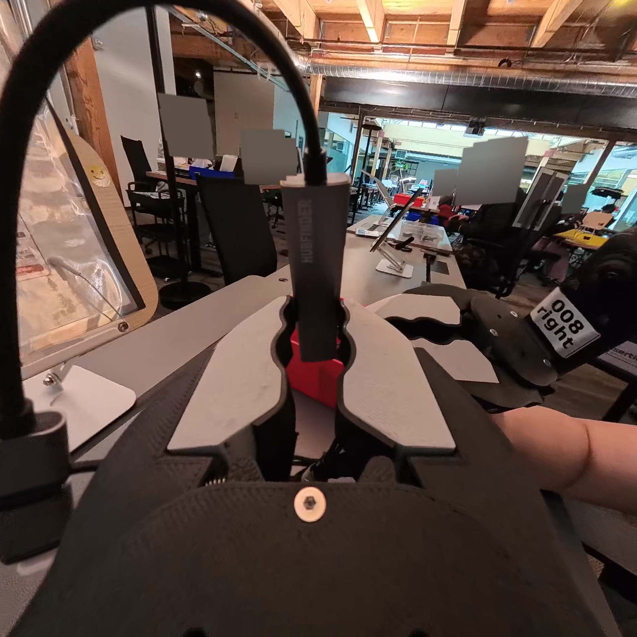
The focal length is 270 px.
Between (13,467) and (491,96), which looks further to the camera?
(491,96)

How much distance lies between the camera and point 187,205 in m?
2.362

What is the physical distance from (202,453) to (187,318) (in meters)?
0.610

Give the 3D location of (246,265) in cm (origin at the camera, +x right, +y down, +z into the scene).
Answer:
(-29.1, -21.3, 108.2)

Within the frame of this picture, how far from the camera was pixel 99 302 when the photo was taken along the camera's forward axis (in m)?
0.309

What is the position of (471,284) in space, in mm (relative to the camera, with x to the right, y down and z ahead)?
(1191, -262, 2083)

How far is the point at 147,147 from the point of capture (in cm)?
443.2

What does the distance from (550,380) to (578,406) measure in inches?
84.19

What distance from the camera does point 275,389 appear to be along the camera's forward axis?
0.256 feet

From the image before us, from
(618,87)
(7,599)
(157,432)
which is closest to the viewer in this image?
(157,432)

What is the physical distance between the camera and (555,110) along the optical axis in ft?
14.556

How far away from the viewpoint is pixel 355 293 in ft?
3.174

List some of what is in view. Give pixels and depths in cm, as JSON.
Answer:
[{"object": "grey USB-C hub", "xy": [315, 261], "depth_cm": 10.7}, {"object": "red bin", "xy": [313, 379], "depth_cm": 42.4}]

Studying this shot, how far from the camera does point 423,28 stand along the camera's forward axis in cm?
439.2

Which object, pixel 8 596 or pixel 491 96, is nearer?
pixel 8 596

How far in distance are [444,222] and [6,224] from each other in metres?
4.280

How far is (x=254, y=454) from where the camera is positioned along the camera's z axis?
0.224 feet

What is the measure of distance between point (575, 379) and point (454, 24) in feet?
16.016
